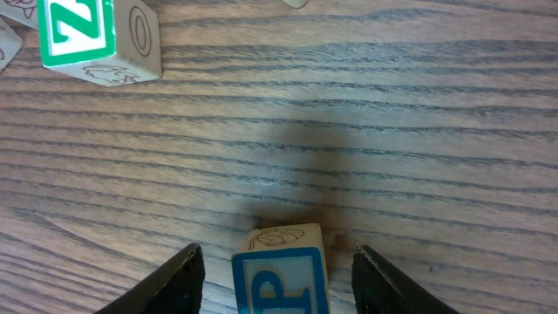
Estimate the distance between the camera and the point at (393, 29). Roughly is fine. Its depth is about 0.11 m.
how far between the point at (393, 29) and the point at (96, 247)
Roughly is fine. About 0.16 m, straight-line.
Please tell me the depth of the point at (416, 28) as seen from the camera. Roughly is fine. I'd estimate 0.11 m.
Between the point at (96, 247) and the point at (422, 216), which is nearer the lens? The closer one is the point at (422, 216).
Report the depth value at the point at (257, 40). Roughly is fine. Depth: 0.12 m.
